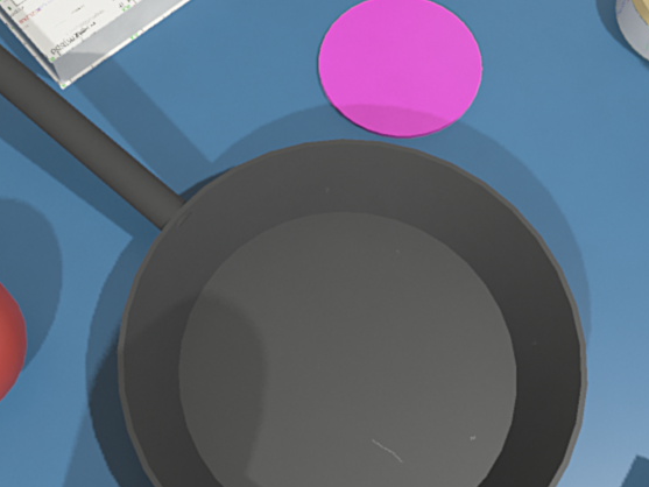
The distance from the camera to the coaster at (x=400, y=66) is 60.6 cm.
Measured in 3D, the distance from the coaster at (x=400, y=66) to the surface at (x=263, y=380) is 21.5 cm.
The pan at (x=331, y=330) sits 54.4 cm from the camera.
